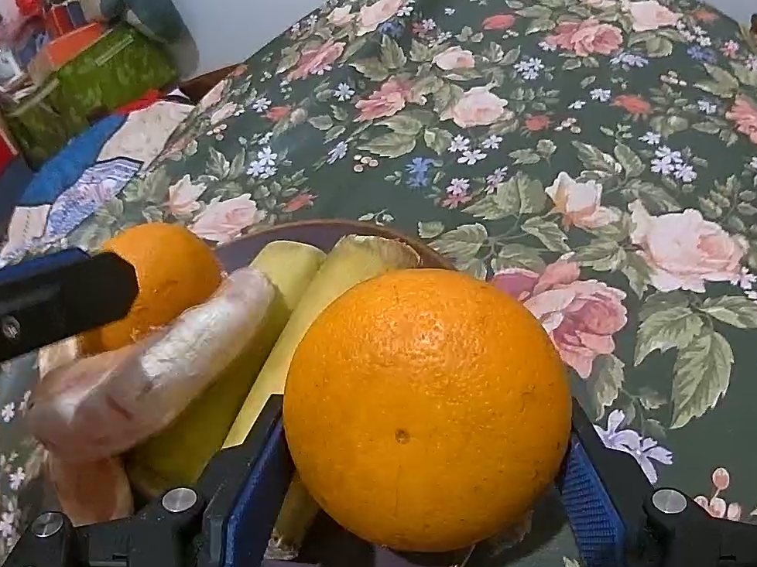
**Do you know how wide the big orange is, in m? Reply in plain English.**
Best guess: 0.061 m.

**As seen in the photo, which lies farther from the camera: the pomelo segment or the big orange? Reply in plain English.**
I think the pomelo segment.

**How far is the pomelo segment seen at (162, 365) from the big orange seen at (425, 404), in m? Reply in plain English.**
Approximately 0.078 m.

